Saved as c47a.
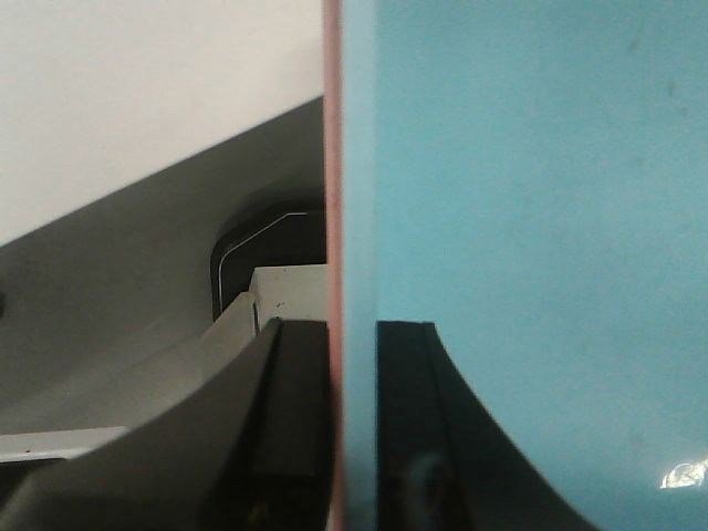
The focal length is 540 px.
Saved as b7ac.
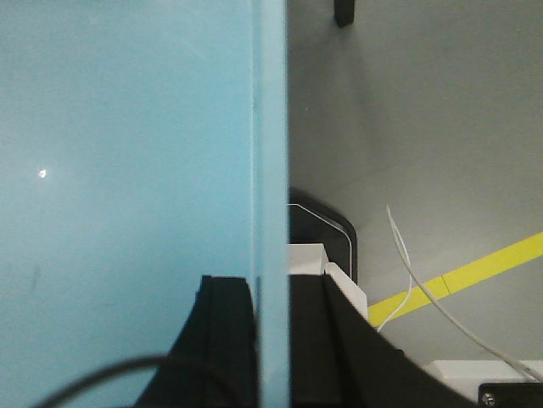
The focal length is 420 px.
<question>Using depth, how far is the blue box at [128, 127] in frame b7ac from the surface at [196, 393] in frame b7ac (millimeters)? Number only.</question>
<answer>157</answer>
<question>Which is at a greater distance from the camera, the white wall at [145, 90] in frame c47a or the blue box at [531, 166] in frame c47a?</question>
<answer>white wall</answer>
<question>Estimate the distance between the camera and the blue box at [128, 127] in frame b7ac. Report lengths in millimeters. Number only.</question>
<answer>205</answer>
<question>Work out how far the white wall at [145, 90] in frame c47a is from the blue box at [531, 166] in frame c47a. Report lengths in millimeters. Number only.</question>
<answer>222</answer>
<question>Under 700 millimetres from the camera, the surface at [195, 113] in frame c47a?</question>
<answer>yes</answer>
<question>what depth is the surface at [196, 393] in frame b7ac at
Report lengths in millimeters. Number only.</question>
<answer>73</answer>
